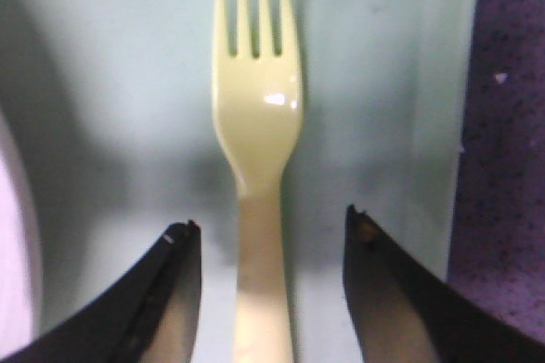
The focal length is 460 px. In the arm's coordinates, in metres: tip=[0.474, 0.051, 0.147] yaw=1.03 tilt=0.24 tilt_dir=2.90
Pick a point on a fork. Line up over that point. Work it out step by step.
Fork: at (257, 88)
Where the gripper would land: (277, 227)
Error right in the image ≈ -0.004 m
Error up in the image ≈ 0.042 m
Image right, in the arm's axes = (cos(yaw), sin(yaw)) = (cos(1.03), sin(1.03)) = (0.515, 0.857)
Image up, in the arm's axes = (-sin(yaw), cos(yaw)) = (-0.857, 0.515)
Move = error right × image right + error up × image up = -0.004 × (0.515, 0.857) + 0.042 × (-0.857, 0.515) = (-0.038, 0.018) m
New position = tip + move = (0.474, 0.051) + (-0.038, 0.018) = (0.436, 0.069) m
Length of the move = √((-0.038)² + 0.018²) = 0.042 m
Lined up to begin with (within 0.02 m)? 0.042 ≥ 0.02, so no
